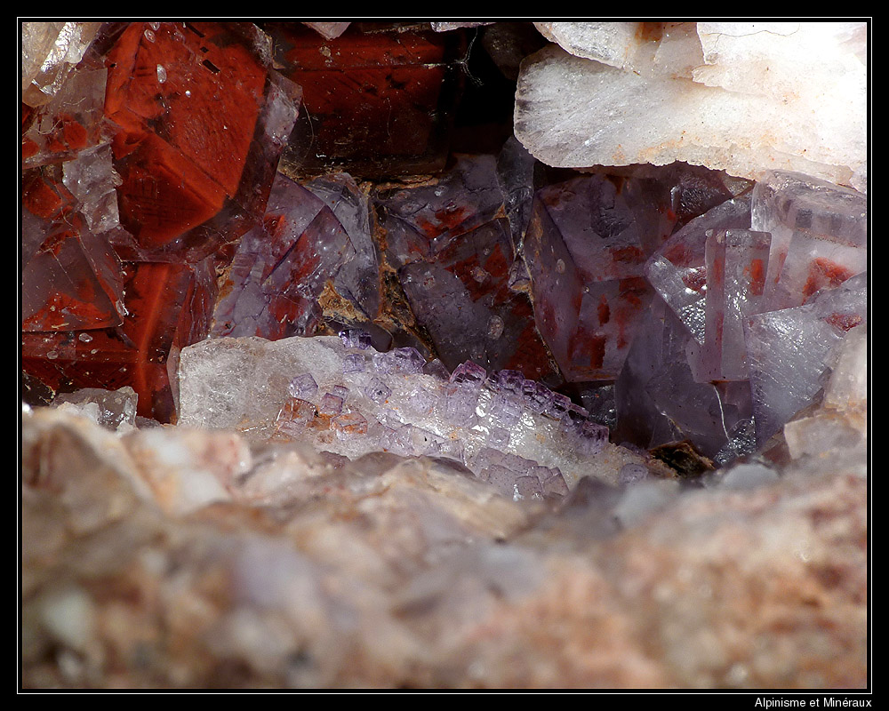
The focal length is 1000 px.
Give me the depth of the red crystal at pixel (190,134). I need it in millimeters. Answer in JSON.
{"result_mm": 36}
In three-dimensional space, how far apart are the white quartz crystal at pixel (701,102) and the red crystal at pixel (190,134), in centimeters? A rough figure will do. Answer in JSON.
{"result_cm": 2}
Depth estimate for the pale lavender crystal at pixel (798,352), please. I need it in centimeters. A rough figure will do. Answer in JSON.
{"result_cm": 3}
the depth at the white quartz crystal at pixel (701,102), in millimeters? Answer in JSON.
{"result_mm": 35}
